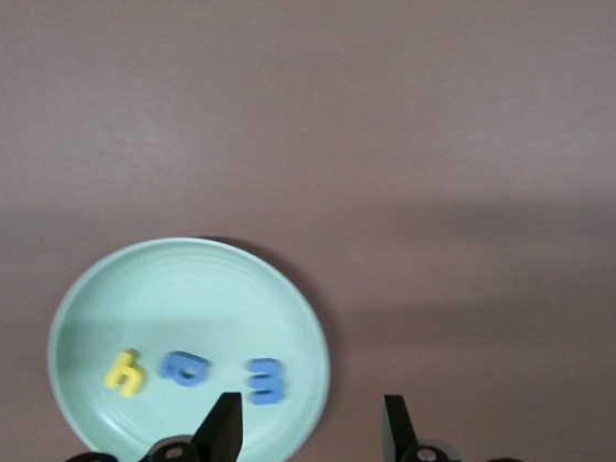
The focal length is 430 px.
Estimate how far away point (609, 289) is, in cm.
34.2
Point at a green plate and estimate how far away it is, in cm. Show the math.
Pixel: (211, 322)
Opposite edges: (50, 331), (329, 382)
Size in pixels = √((329 - 50)² + (382 - 331)²) = 284 px
True size ≈ 20.0 cm
Distance = focal length × true size / size in pixels = 430 × 20.0 / 284 = 30.3 cm
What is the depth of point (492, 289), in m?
0.336
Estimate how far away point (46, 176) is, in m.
0.300
